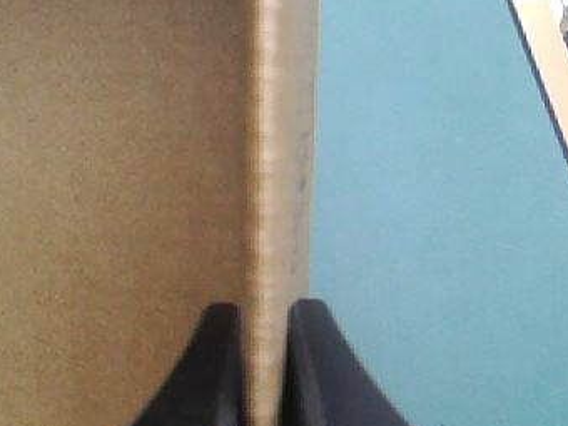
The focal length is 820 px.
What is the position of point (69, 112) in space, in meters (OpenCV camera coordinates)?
(-0.051, -0.024, 0.192)

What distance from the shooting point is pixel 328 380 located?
96 millimetres

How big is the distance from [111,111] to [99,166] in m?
0.013

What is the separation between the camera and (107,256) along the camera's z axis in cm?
19.6

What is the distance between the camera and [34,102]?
0.193 metres

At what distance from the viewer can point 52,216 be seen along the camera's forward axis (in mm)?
196

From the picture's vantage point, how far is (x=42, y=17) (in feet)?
0.622

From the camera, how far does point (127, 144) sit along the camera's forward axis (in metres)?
0.191

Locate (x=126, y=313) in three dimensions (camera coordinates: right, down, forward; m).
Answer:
(-0.037, 0.024, 0.197)

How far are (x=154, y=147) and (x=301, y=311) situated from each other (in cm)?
8.7

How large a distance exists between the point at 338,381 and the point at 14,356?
12.9cm

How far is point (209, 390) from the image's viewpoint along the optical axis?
3.68 inches

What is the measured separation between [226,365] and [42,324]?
114 mm

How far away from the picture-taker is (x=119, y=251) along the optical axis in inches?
7.68

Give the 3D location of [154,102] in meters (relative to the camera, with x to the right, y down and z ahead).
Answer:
(-0.030, -0.026, 0.189)

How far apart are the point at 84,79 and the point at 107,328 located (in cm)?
5.9

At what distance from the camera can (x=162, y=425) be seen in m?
0.087

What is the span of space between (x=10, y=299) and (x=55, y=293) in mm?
12
